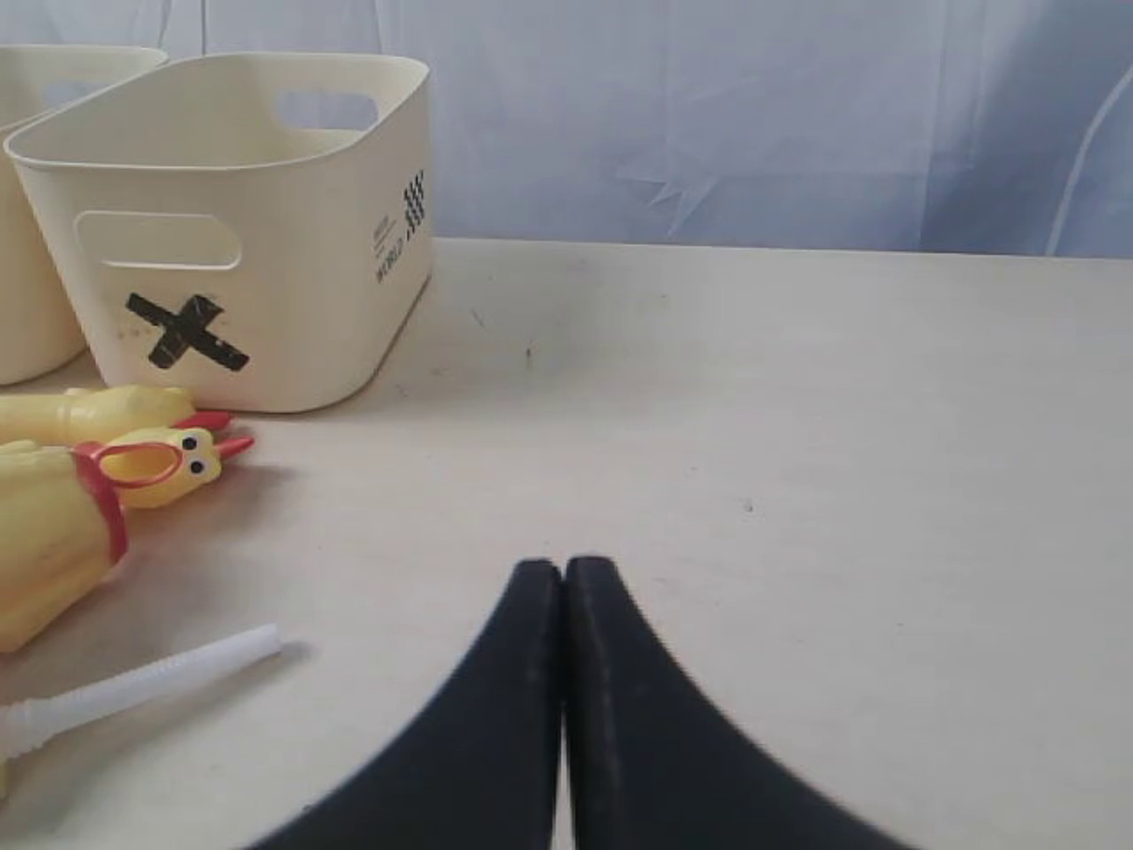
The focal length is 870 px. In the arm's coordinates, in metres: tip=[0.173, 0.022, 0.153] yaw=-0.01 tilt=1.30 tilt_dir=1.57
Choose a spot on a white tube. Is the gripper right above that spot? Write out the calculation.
White tube: pixel (151, 680)
Going straight down, the gripper lands: below the picture
Offset right in the picture ≈ -0.147 m
Offset up in the picture ≈ 0.120 m
Picture right, in the arm's axes = (cos(yaw), sin(yaw)) = (cos(-0.01), sin(-0.01)) = (1.000, -0.010)
Picture up, in the arm's axes = (-sin(yaw), cos(yaw)) = (0.010, 1.000)
Move = offset right * picture right + offset up * picture up = -0.147 * (1.000, -0.010) + 0.120 * (0.010, 1.000) = (-0.146, 0.121) m
New position = tip + move = (0.173, 0.022) + (-0.146, 0.121) = (0.027, 0.143) m
Distance to move = sqrt((-0.146)^2 + 0.121^2) = 0.190 m
Lined up (within 0.02 m)? 0.190 >= 0.02, so no
